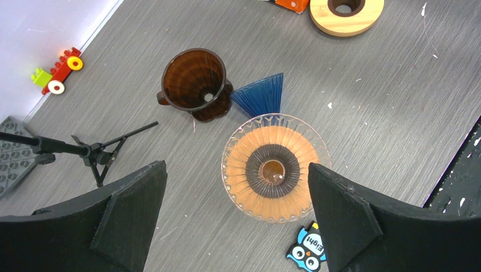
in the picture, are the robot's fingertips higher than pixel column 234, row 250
Yes.
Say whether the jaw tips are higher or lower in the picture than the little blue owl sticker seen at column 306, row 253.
Higher.
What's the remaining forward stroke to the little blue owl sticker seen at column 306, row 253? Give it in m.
Roughly 0.016 metres.
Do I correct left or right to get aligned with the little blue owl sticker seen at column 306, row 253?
Right!
